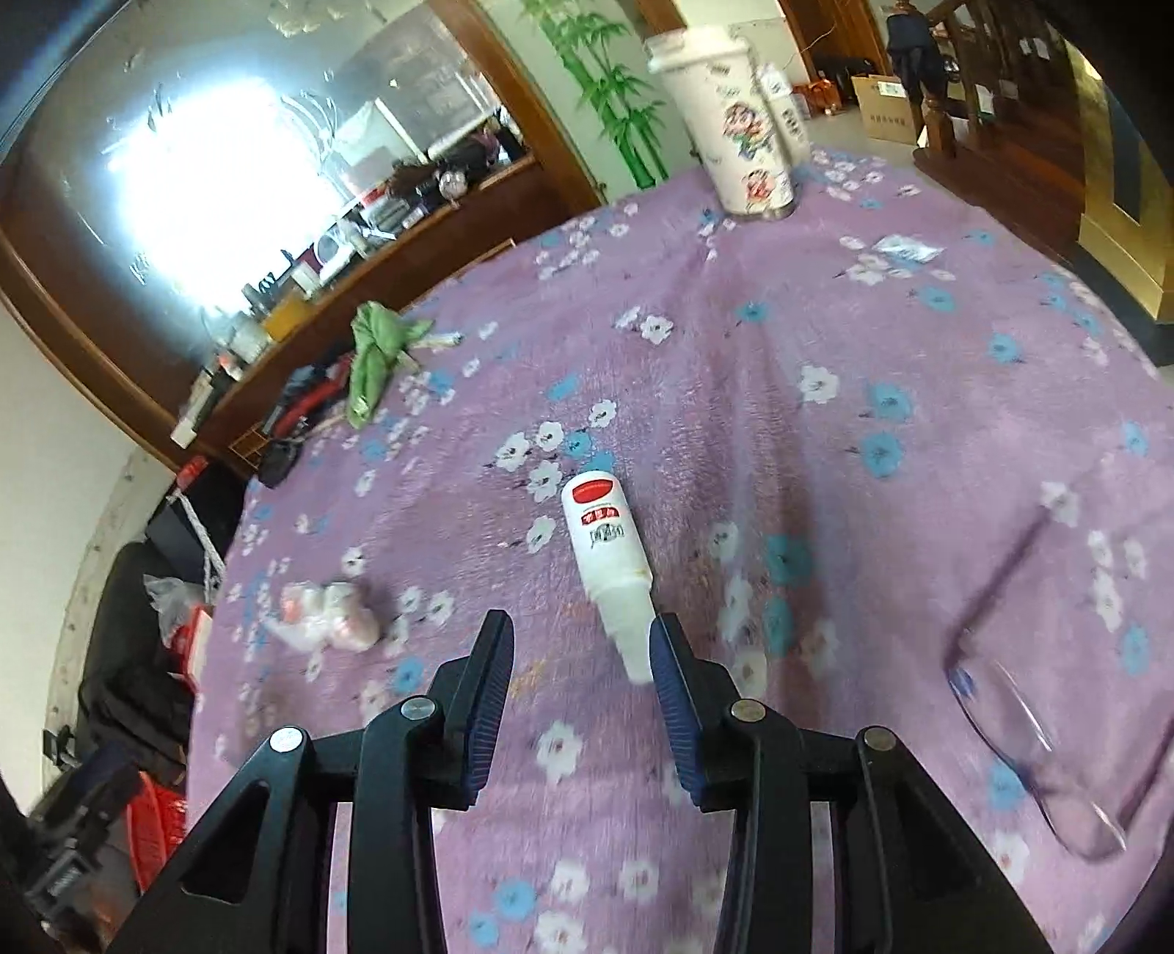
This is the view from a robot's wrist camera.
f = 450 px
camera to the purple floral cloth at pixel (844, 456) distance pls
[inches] 6.9 in
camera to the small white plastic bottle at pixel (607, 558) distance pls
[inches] 7.4 in
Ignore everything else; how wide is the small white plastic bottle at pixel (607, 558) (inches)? 1.2 in
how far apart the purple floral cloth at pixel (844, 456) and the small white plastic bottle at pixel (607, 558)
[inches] 4.6 in
